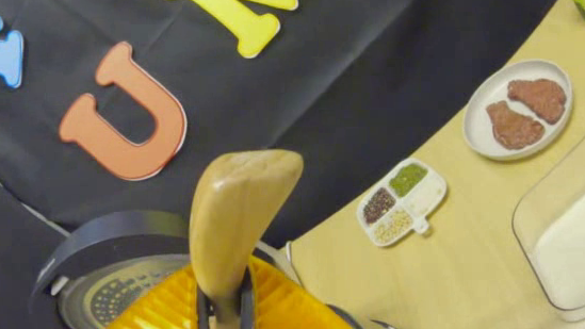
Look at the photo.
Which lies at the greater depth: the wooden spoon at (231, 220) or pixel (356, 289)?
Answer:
pixel (356, 289)
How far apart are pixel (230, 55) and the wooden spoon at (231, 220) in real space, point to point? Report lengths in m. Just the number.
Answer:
0.674
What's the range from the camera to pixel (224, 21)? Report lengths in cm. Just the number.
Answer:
67.1
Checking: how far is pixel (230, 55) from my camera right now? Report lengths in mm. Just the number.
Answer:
701
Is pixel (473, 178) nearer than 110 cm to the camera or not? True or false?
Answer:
True
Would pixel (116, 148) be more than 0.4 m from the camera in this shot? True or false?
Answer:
True
